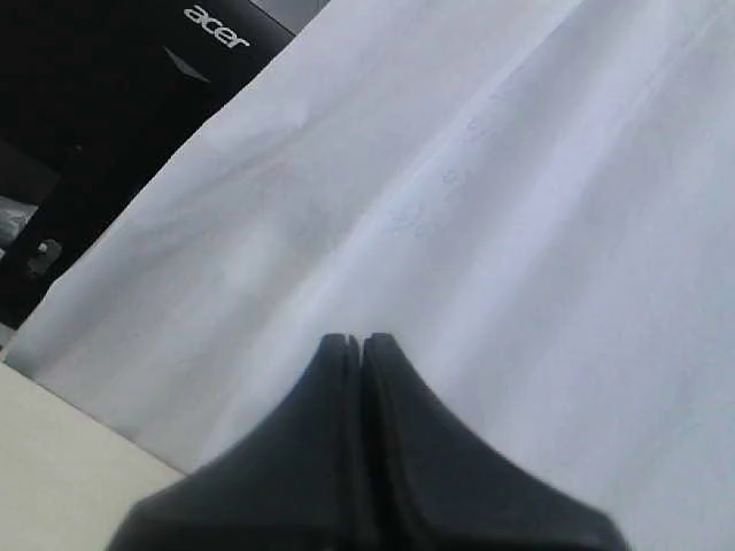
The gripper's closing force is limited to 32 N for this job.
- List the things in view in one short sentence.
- In view are a white cloth, a black Acer-branded object, a pale cream surface and the dark gripper fingers.
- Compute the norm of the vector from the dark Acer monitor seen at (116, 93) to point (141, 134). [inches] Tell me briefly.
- Somewhere around 2.4 inches.
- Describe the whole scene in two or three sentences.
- A large white cloth with soft folds and faint bluish marks fills most of the view, next to a pale cream surface at the lower left. A black object with an acer logo sits in the upper left corner. Dark gripper fingers reach in from the bottom edge.
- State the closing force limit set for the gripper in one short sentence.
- The gripper's closing force is limited to 32 N.
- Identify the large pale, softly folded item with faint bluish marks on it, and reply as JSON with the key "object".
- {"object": "white cloth"}
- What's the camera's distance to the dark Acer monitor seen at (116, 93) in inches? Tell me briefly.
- About 27.9 inches.
